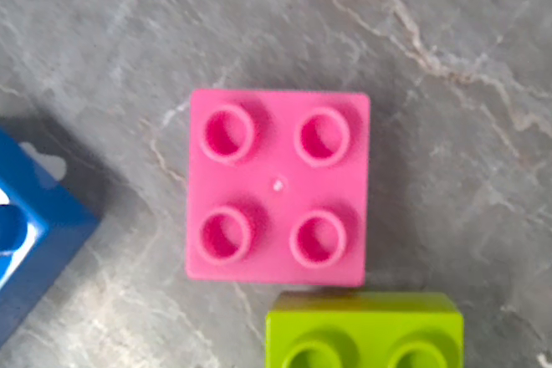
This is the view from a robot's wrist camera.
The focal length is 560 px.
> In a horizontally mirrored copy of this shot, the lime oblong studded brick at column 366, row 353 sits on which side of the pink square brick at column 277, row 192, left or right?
left
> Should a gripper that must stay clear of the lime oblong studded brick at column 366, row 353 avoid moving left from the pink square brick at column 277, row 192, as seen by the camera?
no
